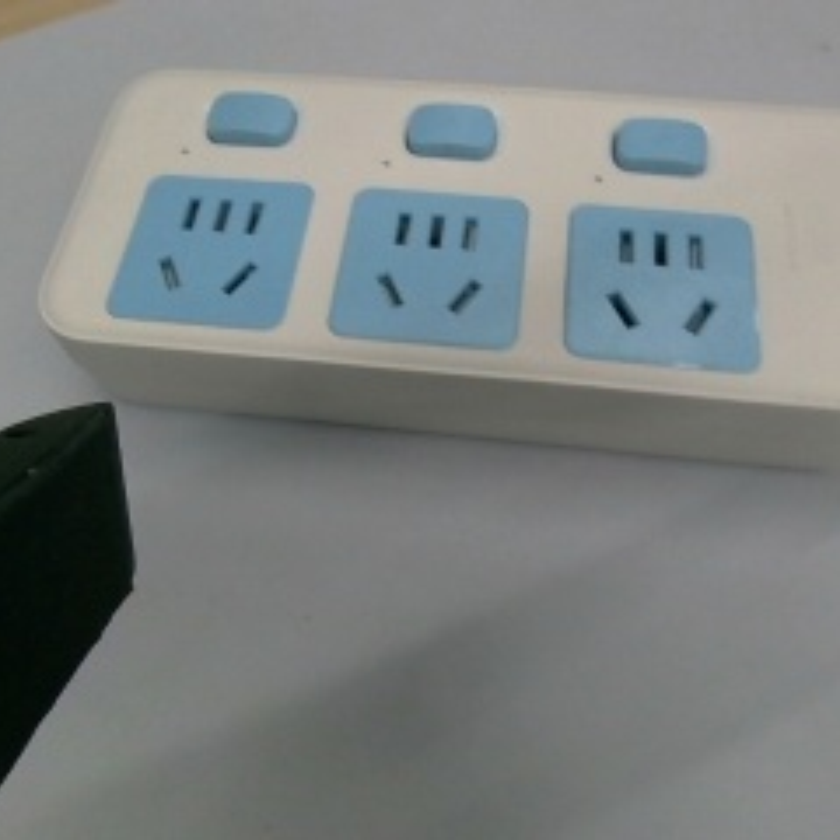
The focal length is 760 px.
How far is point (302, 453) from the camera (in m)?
0.157
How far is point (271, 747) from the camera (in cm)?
13.4
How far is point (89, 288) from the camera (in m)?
0.142
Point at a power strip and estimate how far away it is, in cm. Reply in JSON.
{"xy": [579, 271], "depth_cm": 13.9}
